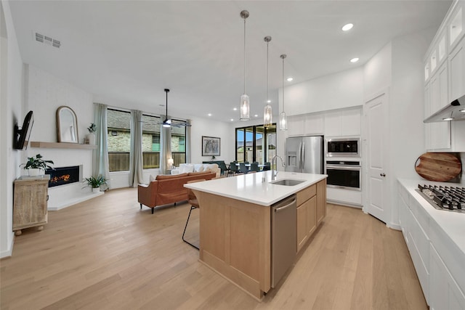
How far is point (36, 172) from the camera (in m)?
3.01
